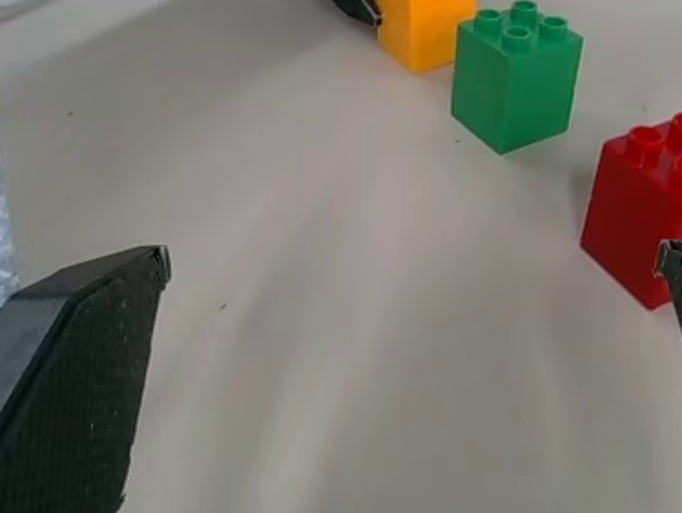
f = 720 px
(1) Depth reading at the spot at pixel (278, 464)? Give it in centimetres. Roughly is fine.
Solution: 17 cm.
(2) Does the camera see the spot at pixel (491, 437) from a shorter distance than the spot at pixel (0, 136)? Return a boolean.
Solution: True
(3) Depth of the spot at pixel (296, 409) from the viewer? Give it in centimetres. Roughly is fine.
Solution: 18 cm.
